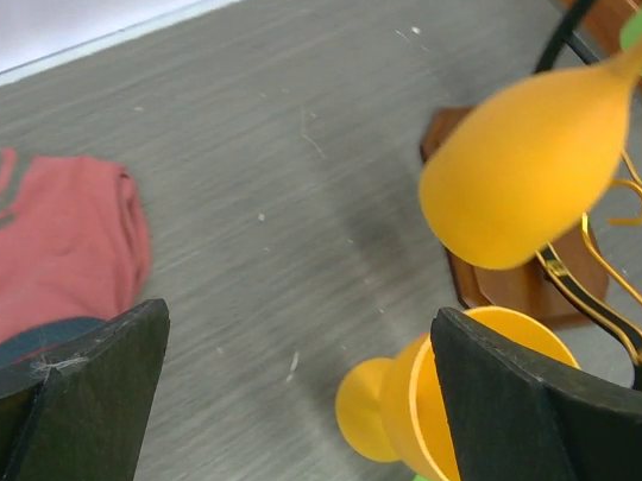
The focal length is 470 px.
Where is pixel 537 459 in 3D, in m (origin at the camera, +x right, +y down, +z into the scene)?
(0.039, 0.039, 0.082)

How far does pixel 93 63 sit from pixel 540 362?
0.438 meters

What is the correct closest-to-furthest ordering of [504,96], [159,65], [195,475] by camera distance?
1. [504,96]
2. [195,475]
3. [159,65]

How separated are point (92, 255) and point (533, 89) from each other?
11.50 inches

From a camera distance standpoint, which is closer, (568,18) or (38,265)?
(38,265)

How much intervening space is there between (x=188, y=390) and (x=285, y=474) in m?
0.091

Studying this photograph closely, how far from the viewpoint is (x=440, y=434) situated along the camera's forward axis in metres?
0.257

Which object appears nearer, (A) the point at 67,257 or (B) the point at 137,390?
(B) the point at 137,390

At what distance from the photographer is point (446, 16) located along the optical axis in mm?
496

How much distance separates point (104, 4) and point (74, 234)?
21.9cm

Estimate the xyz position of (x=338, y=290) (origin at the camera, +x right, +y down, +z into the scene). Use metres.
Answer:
(0.013, 0.040, 0.373)

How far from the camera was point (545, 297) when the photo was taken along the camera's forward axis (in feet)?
1.263

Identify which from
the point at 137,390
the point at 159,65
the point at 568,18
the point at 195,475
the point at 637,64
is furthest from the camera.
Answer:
the point at 568,18

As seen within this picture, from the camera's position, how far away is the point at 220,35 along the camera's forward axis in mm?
442

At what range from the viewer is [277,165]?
1.322 ft

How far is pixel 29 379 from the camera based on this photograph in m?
0.080

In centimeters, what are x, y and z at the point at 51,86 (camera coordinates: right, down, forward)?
(-23.2, -13.3, 39.5)

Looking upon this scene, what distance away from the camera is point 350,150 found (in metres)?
0.420

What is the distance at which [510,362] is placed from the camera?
0.095m

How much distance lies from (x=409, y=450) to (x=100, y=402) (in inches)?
5.75

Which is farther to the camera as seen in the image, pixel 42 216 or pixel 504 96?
pixel 42 216

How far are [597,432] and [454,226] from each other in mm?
199

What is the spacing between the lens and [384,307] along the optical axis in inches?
14.74
